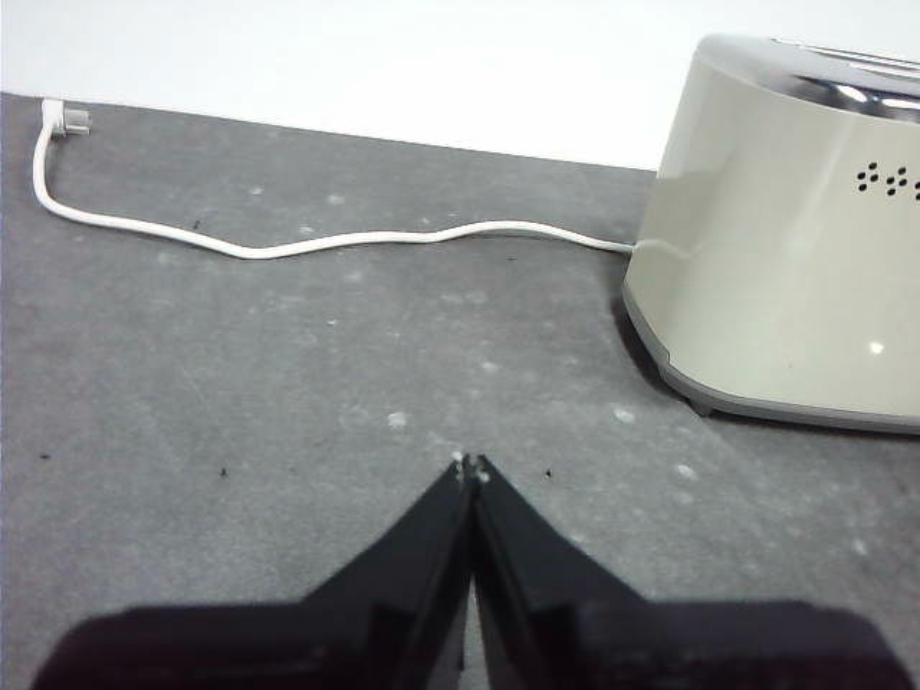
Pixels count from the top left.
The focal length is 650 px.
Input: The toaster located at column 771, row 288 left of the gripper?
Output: Nope
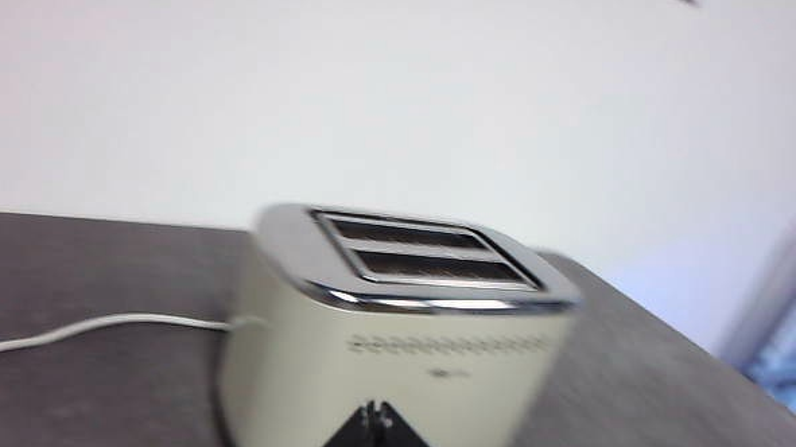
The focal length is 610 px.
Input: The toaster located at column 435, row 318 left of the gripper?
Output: Nope
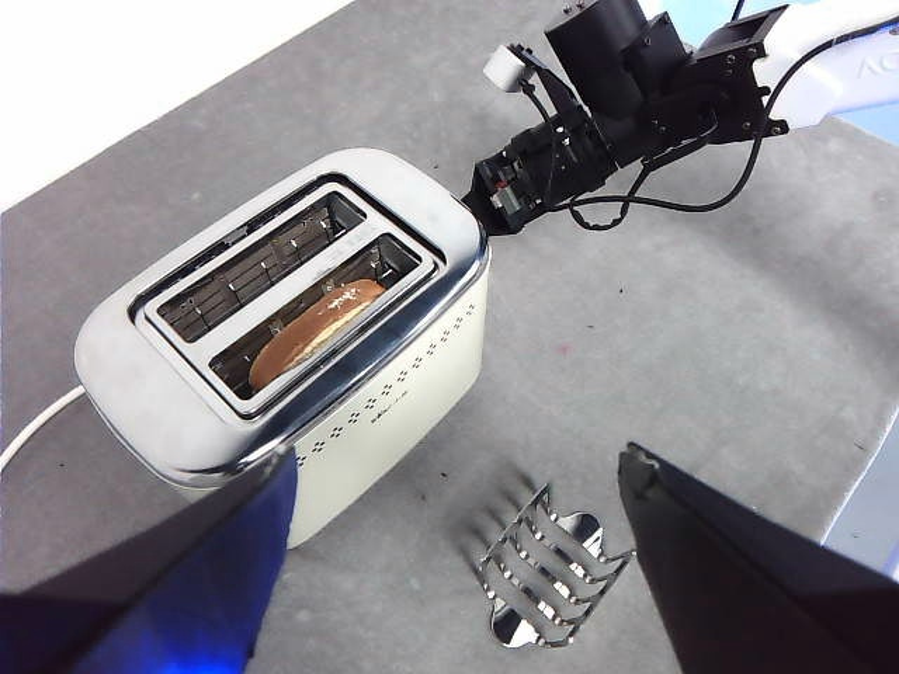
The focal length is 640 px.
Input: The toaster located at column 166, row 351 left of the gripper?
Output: Yep
